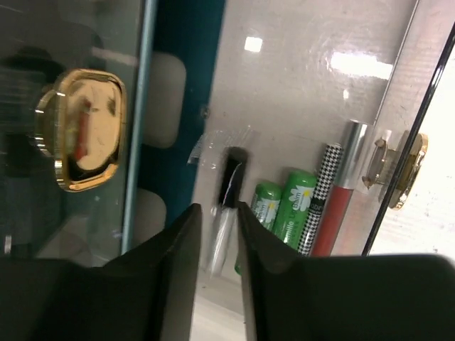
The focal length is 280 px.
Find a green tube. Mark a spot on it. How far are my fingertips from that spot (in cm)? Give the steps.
Where the fingertips would meet: at (219, 208), depth ≈ 14.9 cm
Green tube: at (297, 193), depth ≈ 18.9 cm
Forward = object depth - fingertip depth = 18.9 - 14.9 = 4.0 cm
Right of the fingertips ≈ 5.1 cm
Down from the fingertips ≈ -0.5 cm
Total distance = √(forward² + right² + down²) = √(4.0² + 5.1² + (-0.5)²) = 6.5 cm
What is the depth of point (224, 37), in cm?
19.3
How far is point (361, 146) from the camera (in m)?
0.18
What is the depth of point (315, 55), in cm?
17.7
